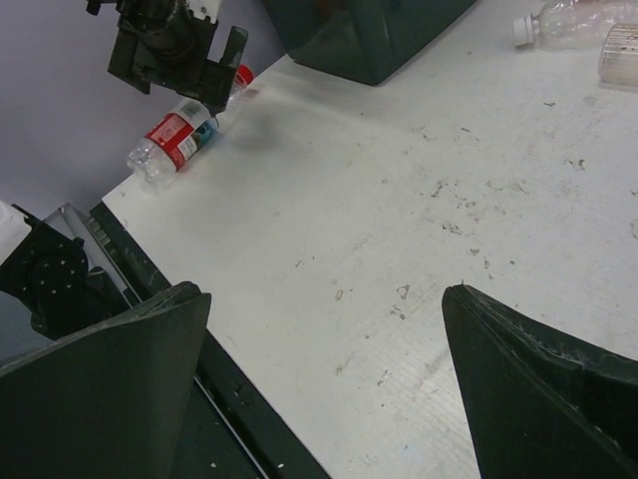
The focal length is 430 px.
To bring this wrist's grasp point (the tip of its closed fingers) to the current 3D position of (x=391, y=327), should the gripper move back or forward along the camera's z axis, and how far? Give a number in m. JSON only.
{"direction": "forward", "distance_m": 0.213}

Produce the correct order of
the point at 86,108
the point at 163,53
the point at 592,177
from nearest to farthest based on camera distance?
the point at 592,177, the point at 163,53, the point at 86,108

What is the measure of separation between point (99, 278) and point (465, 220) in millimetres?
375

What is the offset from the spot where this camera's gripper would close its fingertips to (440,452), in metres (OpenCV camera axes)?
(0.081, 0.128, 0.143)

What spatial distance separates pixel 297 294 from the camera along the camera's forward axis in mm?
417

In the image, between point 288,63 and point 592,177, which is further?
point 288,63

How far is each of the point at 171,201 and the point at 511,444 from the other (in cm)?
55.5

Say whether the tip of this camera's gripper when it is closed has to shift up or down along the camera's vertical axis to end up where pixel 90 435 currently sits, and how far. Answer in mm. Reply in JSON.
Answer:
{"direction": "down", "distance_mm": 17}

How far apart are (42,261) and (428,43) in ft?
1.780

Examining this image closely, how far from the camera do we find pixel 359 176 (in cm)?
48.9

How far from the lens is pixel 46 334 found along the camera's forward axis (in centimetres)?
40.6

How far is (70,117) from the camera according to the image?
60.9 cm

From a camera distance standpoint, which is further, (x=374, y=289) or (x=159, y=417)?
(x=374, y=289)

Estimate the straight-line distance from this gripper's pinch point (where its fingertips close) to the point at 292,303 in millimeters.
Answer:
268

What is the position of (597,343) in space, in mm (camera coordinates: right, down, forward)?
(198, 74, 299)

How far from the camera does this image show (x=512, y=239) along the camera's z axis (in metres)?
0.373

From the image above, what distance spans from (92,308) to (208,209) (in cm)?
18.5

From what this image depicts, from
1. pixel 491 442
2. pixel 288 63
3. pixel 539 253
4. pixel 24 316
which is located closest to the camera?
pixel 491 442

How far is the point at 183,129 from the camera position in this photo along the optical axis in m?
0.596

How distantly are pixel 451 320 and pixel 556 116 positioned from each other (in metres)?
0.398

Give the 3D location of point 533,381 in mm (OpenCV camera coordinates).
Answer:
(43, 28, 84)

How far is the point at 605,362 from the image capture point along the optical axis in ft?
0.255

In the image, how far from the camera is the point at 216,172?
592 millimetres

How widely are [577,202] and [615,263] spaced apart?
69 millimetres

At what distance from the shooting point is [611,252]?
1.098ft

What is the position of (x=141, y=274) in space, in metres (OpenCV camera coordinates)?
(-0.210, 0.042, 0.519)

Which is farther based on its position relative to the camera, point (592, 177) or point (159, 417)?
point (592, 177)
